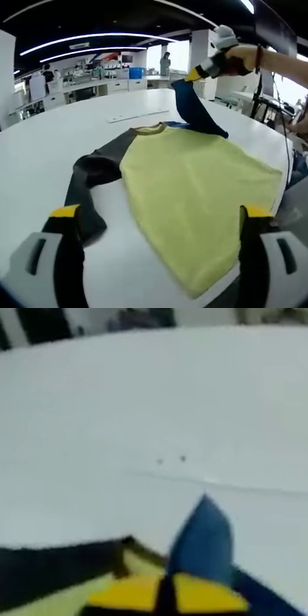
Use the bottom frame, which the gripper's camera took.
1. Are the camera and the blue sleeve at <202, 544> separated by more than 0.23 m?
No
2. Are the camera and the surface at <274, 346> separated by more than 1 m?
No
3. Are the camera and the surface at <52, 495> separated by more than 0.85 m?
No
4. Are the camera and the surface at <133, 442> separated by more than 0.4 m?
Yes
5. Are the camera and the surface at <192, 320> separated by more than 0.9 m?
Yes
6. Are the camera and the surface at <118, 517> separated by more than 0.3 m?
Yes
